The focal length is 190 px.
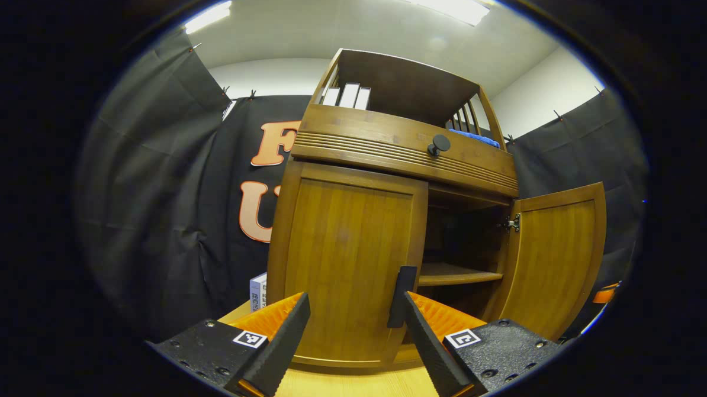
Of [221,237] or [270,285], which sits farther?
[221,237]

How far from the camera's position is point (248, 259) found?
2.570 feet

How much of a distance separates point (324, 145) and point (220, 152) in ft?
2.734

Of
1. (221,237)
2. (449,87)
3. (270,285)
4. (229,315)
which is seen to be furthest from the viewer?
(221,237)

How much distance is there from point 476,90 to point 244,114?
1.228 m

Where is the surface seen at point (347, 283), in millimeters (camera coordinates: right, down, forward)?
(-10, 168, 298)

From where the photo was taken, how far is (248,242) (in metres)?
0.790

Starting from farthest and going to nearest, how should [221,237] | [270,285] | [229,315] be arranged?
[221,237] > [229,315] > [270,285]

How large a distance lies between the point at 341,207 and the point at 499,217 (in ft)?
1.395

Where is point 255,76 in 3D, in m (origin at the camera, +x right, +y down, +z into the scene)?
(-1.052, -1.483, 1.417)

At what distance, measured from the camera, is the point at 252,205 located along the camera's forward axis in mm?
807

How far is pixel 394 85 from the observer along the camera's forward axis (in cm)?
66.6

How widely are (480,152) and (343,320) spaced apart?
1.693ft

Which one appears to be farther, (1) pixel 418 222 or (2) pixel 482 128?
(2) pixel 482 128

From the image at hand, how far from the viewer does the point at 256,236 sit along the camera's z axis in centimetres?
79.1

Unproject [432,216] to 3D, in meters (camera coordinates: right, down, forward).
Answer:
(0.307, 0.078, 0.689)

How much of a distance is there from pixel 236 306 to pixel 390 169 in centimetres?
112.2

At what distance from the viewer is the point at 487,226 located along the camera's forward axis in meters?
0.449

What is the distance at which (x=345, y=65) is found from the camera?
1.927 ft

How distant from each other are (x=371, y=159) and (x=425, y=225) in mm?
172

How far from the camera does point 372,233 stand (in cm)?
32.1

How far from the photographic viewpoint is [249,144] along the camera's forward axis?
0.861 meters

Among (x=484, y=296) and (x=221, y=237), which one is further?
(x=221, y=237)
